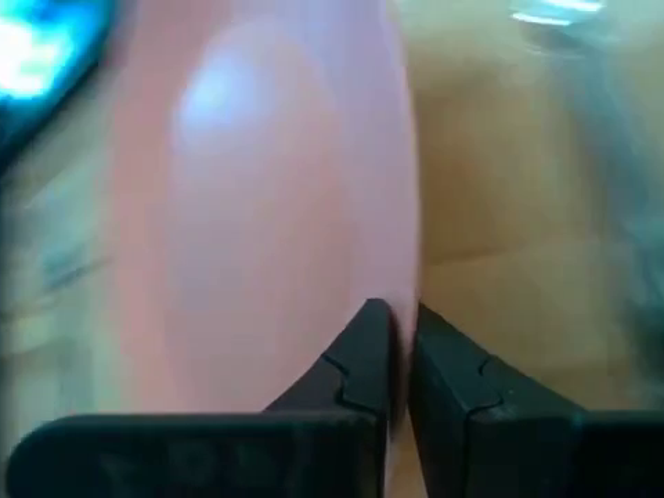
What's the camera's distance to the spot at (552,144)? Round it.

13 cm

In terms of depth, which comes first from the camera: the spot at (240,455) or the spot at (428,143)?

the spot at (240,455)

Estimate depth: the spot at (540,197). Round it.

13 cm

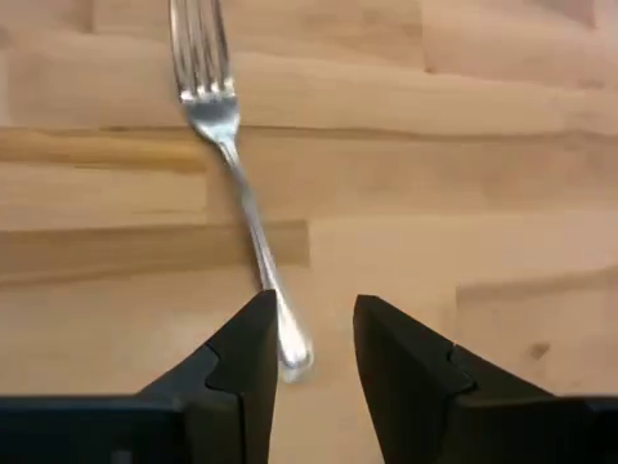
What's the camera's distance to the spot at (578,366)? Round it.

30 cm

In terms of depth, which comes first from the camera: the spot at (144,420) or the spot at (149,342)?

the spot at (144,420)

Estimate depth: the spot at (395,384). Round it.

8 cm

